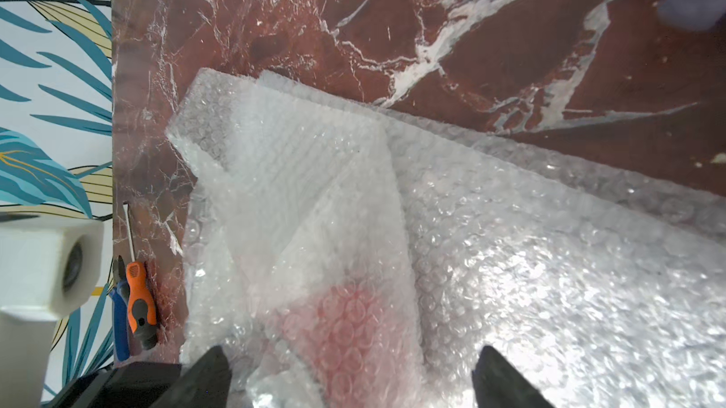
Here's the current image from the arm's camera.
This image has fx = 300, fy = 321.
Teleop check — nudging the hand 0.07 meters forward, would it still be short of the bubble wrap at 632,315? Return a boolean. False
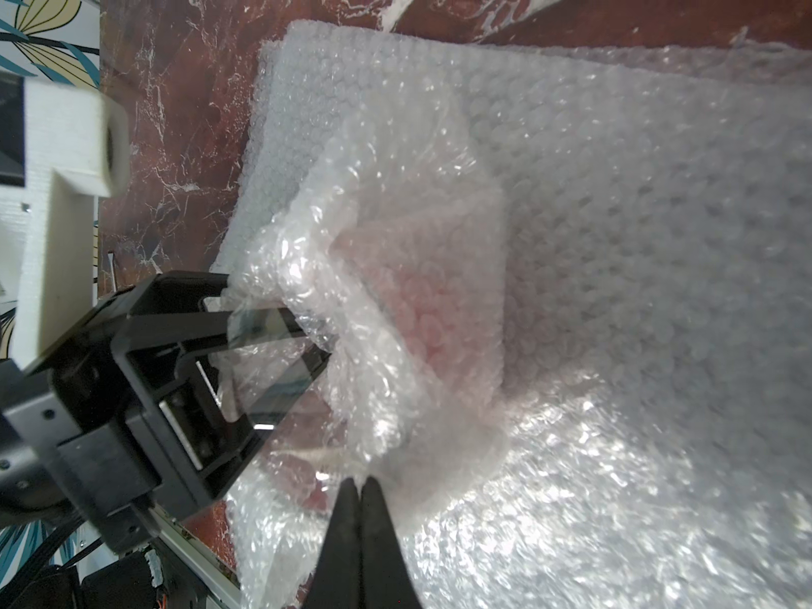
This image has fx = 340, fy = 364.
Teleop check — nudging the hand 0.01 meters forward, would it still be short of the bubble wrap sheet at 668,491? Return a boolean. True
